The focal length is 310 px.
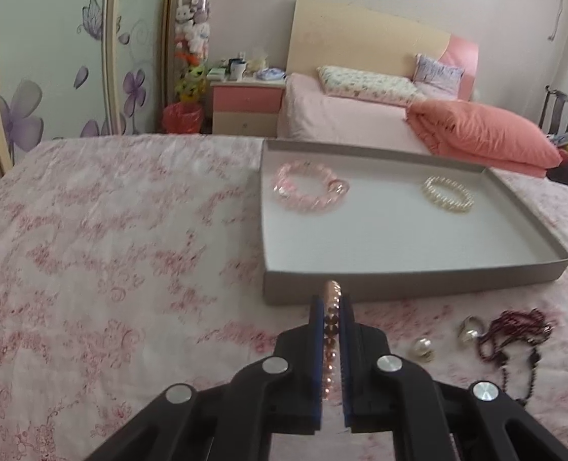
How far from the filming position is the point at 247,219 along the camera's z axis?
0.956ft

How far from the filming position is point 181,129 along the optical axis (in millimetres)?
1797

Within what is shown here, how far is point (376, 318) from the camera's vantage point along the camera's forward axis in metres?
0.214

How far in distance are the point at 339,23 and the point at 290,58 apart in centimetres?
42.9

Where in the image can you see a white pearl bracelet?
(449,194)

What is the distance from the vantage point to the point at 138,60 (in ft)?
4.789

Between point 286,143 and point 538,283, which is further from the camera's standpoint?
point 286,143

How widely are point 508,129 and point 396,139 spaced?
0.540 m

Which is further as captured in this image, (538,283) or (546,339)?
(538,283)

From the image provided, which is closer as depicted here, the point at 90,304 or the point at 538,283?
the point at 90,304

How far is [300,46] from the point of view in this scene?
6.088 feet

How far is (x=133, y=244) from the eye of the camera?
25.0 centimetres

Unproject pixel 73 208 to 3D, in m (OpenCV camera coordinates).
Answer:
(-0.228, -0.022, 0.279)

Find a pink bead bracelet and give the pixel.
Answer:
(311, 187)

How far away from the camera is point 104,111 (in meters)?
1.237

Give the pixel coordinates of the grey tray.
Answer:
(408,279)

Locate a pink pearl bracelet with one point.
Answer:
(332, 338)

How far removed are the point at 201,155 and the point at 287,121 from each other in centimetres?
126.3

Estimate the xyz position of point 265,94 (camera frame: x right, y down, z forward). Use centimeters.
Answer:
(-13.6, -83.5, 180.4)

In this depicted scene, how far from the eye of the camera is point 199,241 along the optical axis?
0.262 metres

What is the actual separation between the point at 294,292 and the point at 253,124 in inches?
74.10
